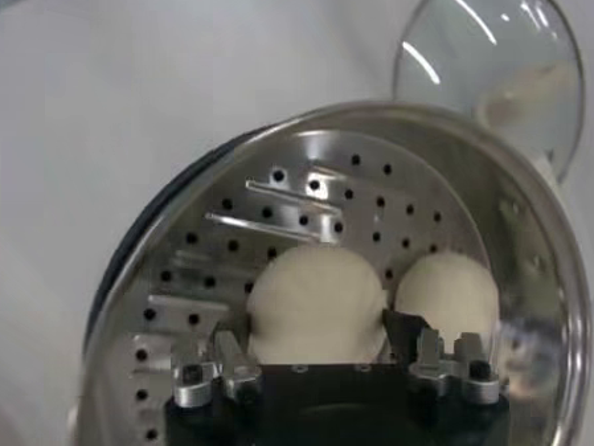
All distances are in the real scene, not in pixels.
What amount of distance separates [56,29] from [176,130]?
11.9cm

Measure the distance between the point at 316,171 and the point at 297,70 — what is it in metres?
0.19

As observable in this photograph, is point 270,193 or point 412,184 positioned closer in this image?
point 270,193

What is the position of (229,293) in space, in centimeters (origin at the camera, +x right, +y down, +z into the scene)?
(-4.0, 4.1, 25.9)

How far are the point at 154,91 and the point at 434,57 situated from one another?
0.30m

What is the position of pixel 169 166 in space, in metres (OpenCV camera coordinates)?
(-0.112, -0.050, 0.387)

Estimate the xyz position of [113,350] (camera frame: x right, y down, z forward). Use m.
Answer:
(-0.099, 0.068, 0.233)

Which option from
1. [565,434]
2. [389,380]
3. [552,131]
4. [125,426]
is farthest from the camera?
[552,131]

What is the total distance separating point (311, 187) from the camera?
275 mm

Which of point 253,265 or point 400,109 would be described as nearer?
point 400,109

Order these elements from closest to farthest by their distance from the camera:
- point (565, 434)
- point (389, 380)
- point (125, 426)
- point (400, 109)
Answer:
point (389, 380) → point (400, 109) → point (125, 426) → point (565, 434)

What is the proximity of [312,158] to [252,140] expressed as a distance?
93 mm

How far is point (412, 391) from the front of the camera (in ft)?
0.49

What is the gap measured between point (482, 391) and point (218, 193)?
16.8cm

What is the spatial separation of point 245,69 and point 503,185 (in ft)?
0.83

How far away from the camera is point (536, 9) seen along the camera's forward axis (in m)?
0.53

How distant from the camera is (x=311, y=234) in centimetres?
27.6

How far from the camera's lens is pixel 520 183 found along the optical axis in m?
0.25

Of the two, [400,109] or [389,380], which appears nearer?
[389,380]

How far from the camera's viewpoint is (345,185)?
284 millimetres

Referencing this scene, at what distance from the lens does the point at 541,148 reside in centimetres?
54.2

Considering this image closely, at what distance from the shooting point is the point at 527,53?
530mm

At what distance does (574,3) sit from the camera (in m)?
0.55
